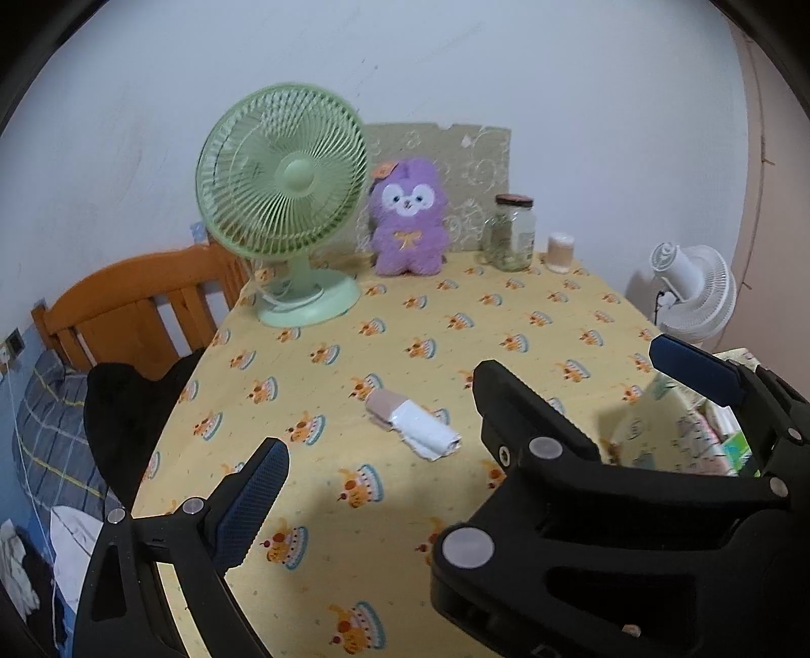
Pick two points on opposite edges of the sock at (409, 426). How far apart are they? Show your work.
Real span ≈ 3.2 cm
Opposite edges: (402, 437), (422, 407)
Span in the image = √((422 - 402)² + (437 - 407)²) = 36 px
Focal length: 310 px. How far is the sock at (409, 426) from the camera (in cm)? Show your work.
Distance from the camera = focal length · real span / span in the image = 310 · 3.2 / 36 = 27.6 cm
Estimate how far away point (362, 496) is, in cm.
22.4
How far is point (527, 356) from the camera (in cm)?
35.3
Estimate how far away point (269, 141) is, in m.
0.25
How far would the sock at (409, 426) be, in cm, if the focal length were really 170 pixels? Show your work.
Distance from the camera = focal length · real span / span in the image = 170 · 3.2 / 36 = 15.1 cm
